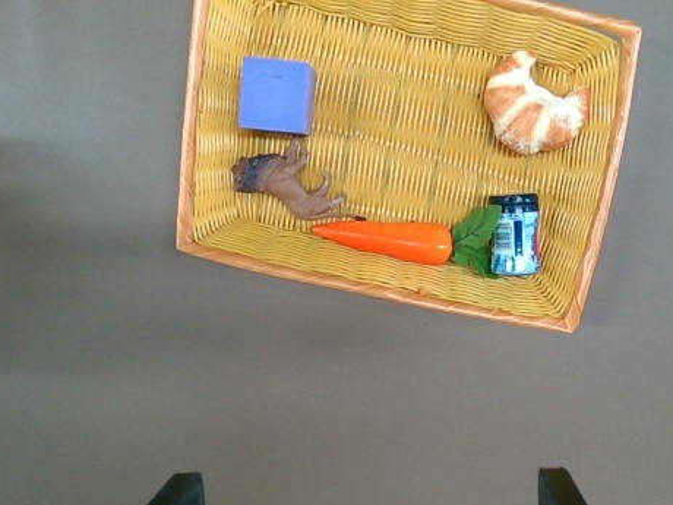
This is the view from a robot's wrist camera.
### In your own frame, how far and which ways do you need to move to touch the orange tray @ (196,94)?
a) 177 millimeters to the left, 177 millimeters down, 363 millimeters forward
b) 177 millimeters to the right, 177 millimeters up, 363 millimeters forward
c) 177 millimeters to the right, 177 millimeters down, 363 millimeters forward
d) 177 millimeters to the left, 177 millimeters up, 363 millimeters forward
d

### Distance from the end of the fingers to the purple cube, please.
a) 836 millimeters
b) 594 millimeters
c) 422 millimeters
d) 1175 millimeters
c

